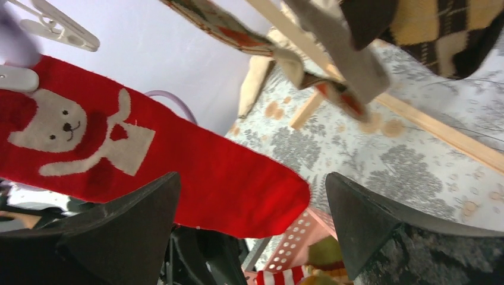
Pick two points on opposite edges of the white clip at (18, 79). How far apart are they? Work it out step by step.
True size ~ 1.6 cm
Opposite edges: (17, 91), (20, 67)
Size in pixels = sqrt((20 - 17)**2 + (91 - 67)**2) = 24 px
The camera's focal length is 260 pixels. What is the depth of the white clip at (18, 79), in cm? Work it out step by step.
Depth = focal length * true size / size in pixels = 260 * 1.6 / 24 = 17.3 cm
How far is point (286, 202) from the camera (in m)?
0.222
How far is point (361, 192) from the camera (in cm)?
10.5
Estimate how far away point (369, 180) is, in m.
0.379
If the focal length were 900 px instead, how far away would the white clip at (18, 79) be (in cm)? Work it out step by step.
Depth = focal length * true size / size in pixels = 900 * 1.6 / 24 = 60.0 cm
